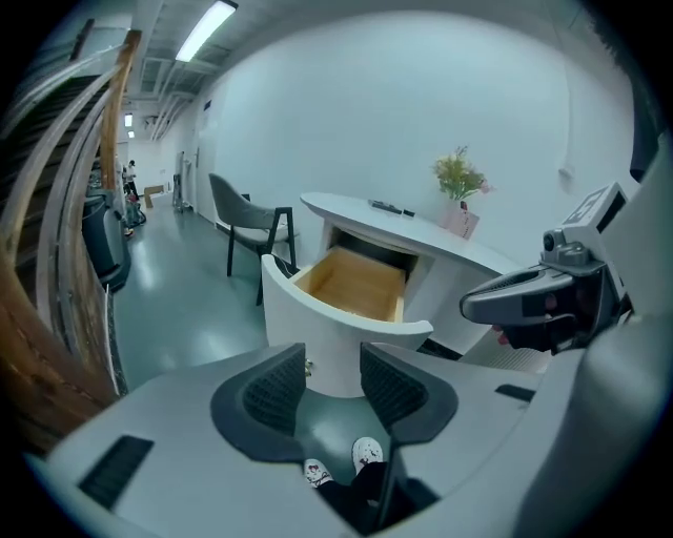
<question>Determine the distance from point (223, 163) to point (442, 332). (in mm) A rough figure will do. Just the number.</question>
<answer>2708</answer>
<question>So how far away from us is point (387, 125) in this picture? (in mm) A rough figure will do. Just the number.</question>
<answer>672</answer>
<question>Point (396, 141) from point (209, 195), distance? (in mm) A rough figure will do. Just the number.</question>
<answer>2501</answer>
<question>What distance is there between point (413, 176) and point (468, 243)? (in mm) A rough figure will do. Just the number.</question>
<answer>457</answer>
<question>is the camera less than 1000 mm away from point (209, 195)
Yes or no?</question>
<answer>no</answer>
